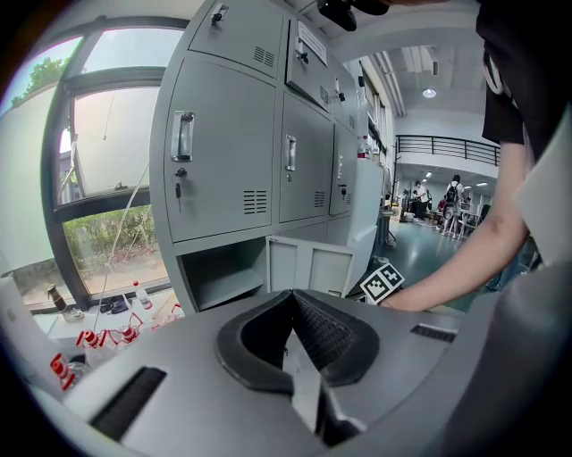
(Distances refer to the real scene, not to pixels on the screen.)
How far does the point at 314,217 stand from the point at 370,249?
2.974 feet

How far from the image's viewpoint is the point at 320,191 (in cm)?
53.7

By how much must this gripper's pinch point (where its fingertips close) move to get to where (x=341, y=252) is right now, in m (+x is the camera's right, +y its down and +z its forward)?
(0.133, 0.015, 0.225)

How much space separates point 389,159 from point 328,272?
5647 millimetres

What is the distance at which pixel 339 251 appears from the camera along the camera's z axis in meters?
0.338

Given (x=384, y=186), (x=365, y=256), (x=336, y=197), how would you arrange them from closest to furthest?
1. (x=336, y=197)
2. (x=365, y=256)
3. (x=384, y=186)

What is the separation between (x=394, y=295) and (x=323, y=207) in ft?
1.385

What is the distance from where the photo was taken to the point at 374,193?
933 millimetres

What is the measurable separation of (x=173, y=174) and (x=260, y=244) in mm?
337

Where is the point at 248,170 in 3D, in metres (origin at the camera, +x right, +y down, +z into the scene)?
(-0.099, -0.142, 0.319)

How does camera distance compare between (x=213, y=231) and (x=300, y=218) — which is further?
(x=300, y=218)

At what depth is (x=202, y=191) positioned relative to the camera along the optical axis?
0.258m

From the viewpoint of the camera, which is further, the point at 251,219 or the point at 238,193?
the point at 251,219

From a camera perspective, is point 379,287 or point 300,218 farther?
point 300,218

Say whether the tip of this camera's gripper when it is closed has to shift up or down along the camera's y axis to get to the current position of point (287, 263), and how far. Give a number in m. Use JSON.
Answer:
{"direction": "down", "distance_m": 0.065}

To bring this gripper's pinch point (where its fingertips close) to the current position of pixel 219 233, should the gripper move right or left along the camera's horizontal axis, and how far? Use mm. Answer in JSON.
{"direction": "left", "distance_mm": 174}

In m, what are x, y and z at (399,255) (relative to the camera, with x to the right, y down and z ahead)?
(1.582, 0.421, 1.566)

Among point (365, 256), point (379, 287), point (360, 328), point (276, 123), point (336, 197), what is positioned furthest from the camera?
point (365, 256)

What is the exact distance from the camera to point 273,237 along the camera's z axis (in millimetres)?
404

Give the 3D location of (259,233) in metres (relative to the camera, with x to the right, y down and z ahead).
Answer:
(-0.082, 0.021, 0.383)

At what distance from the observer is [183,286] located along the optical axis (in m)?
0.263

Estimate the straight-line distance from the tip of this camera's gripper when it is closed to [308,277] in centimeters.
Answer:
29.9

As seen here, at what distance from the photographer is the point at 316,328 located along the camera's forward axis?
7.4 centimetres

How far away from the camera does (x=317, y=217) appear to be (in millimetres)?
561

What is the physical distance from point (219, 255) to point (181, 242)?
0.425 meters

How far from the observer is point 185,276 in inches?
10.84

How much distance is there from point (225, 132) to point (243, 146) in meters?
0.054
